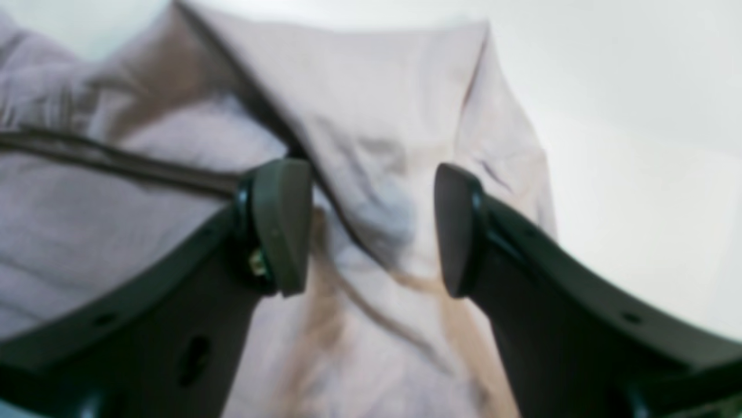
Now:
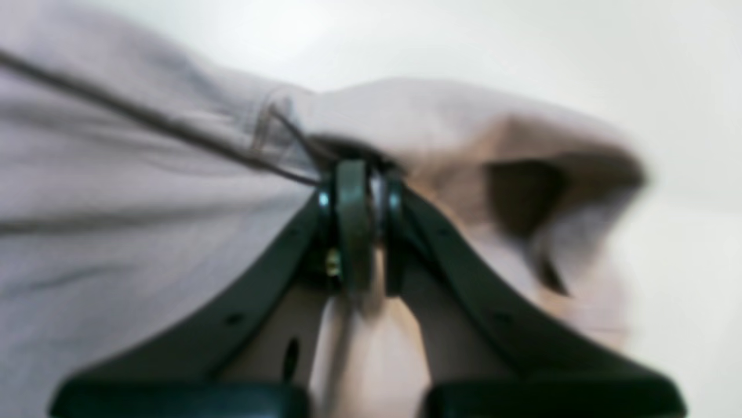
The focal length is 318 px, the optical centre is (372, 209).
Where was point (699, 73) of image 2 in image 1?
[694, 22]
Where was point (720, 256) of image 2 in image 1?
[715, 181]
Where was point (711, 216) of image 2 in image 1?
[707, 146]
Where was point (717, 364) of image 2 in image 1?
[715, 277]
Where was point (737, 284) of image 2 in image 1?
[729, 207]
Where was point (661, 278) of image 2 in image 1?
[667, 200]
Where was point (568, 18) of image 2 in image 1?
out of view
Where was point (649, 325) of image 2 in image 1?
[658, 240]
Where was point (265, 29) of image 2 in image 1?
out of view
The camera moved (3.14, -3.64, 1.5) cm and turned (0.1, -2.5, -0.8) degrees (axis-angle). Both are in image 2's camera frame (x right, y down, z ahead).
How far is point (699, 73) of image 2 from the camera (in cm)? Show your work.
Match in image 1: (694, 22)
Lens distortion: too large to triangulate
Estimated depth ≈ 15.4 cm
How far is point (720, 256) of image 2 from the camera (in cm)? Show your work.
Match in image 1: (715, 181)
Lens distortion: too large to triangulate
Estimated depth ≈ 15.8 cm
